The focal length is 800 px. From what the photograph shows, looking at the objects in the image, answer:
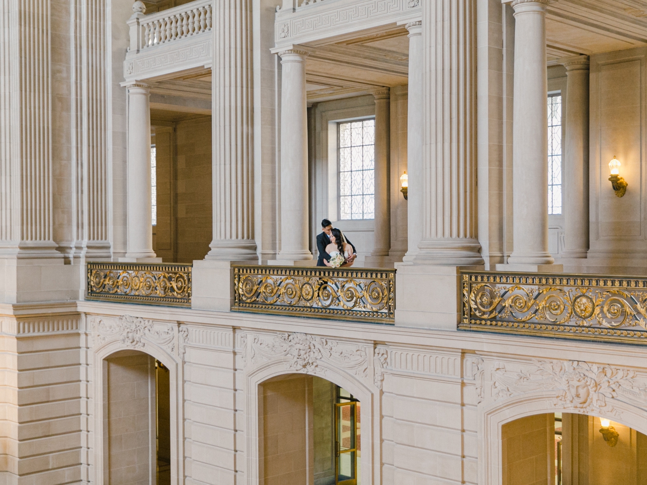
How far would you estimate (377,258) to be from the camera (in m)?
17.7

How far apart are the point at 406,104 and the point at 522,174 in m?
7.70

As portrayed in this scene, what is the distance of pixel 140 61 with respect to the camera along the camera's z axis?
621 inches

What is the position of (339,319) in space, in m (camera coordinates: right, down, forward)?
(0.21, 1.03, 10.65)

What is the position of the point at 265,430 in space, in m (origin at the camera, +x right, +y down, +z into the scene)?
(-0.88, 2.87, 12.19)

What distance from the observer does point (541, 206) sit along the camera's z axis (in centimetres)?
986

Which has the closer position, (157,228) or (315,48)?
(315,48)

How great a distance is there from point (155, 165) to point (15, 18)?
299 inches

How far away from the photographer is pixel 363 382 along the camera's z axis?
34.2ft

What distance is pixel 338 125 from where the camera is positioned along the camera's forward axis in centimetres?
1948

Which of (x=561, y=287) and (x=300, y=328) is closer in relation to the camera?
(x=561, y=287)

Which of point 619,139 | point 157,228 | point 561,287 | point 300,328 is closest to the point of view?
point 561,287

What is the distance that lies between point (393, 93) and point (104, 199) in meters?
6.51

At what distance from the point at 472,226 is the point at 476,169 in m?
0.74

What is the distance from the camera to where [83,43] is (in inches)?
634

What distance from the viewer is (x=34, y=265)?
50.2 ft

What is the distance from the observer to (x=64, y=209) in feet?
52.6

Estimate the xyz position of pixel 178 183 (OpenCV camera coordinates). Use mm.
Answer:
(-3973, -1616, 22011)

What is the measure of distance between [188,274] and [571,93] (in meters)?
7.35

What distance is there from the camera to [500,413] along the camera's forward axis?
9.06 m

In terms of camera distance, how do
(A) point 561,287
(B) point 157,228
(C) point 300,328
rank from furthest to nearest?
(B) point 157,228 > (C) point 300,328 > (A) point 561,287

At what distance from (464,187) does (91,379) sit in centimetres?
912

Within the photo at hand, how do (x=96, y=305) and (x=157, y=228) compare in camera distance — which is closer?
(x=96, y=305)
